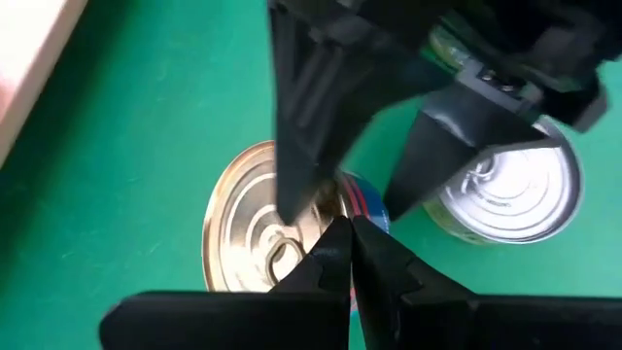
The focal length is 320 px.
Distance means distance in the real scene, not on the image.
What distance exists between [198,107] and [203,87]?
0.017m

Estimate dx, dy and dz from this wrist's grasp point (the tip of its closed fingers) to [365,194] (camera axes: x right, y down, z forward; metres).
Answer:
(0.011, -0.012, 0.017)

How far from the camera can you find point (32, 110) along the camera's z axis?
0.227 meters

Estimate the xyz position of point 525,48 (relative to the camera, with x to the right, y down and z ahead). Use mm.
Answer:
(67, -41, 99)

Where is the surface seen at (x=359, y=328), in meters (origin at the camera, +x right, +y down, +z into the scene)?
(0.012, 0.040, 0.083)

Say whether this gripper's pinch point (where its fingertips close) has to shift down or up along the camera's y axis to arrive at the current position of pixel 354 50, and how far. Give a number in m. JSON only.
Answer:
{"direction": "up", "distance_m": 0.052}

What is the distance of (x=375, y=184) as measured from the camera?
8.27 inches

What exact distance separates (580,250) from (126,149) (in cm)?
30.8

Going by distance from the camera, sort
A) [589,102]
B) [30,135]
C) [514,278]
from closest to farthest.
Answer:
1. [589,102]
2. [514,278]
3. [30,135]

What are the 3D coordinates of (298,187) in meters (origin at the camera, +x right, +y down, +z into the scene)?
(-0.005, 0.003, 0.103)

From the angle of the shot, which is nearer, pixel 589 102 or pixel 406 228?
pixel 589 102

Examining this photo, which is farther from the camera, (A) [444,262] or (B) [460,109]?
(A) [444,262]

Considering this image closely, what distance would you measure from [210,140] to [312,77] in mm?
149

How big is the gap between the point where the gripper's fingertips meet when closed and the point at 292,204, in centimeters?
2.0

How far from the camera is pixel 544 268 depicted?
7.63 inches

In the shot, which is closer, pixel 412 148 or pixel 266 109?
pixel 412 148

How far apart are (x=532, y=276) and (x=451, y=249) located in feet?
0.168

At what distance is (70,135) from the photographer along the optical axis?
0.729 ft

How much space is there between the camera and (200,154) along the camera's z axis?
8.56 inches

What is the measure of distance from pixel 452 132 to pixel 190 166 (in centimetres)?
16.4

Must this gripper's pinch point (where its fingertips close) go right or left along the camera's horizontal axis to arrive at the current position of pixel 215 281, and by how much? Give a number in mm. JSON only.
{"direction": "left", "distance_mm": 51}

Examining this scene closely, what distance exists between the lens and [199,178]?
21.2cm

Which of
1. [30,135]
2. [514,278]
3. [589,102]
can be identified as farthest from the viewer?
[30,135]

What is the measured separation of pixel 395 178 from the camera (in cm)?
15.6

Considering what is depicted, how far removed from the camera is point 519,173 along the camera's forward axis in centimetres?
18.1

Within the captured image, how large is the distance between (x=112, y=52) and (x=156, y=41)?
35 mm

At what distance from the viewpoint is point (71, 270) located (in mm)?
196
